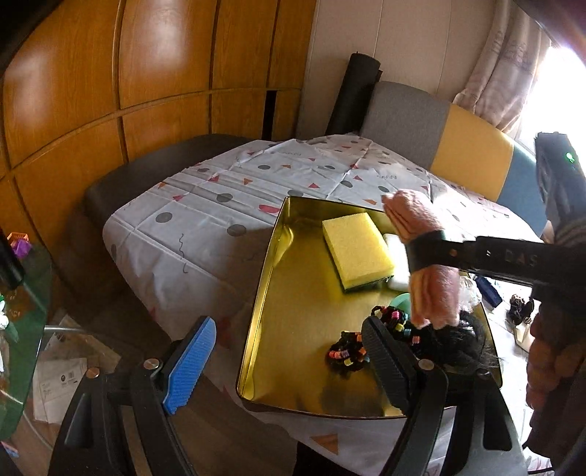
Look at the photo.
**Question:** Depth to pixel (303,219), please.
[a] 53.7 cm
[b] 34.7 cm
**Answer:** [b] 34.7 cm

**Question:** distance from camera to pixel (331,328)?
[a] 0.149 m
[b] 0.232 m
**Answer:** [b] 0.232 m

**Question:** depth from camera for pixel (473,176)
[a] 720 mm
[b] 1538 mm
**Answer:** [a] 720 mm

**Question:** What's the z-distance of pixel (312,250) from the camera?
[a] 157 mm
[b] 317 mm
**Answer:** [b] 317 mm

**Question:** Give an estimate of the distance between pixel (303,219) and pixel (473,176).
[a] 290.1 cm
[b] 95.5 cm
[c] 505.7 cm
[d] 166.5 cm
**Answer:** [b] 95.5 cm

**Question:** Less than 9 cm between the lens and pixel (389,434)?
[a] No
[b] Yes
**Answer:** [a] No

